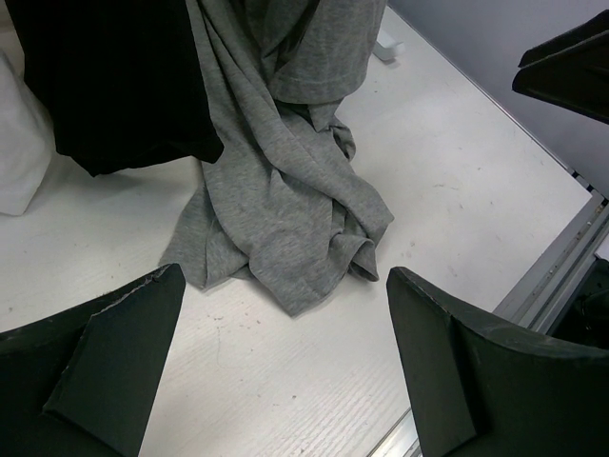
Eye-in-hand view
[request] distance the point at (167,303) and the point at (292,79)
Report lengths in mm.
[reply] 283 mm.
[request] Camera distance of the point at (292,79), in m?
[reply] 0.356 m.
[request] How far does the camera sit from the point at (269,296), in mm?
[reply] 330 mm.
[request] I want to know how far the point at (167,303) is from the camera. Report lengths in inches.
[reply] 5.3 in.
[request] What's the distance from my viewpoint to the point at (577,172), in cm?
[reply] 60.4 cm.
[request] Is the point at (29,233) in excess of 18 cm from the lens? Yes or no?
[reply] Yes.
